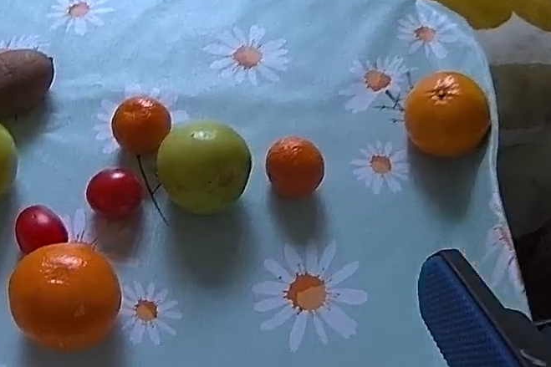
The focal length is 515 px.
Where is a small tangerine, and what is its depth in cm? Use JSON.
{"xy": [142, 125], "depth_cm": 30.9}
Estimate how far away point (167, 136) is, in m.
0.293
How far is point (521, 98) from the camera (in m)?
0.496
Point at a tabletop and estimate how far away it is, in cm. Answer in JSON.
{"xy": [366, 32], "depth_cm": 39.6}
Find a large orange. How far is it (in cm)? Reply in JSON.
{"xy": [65, 296], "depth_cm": 22.9}
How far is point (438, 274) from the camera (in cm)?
9.9
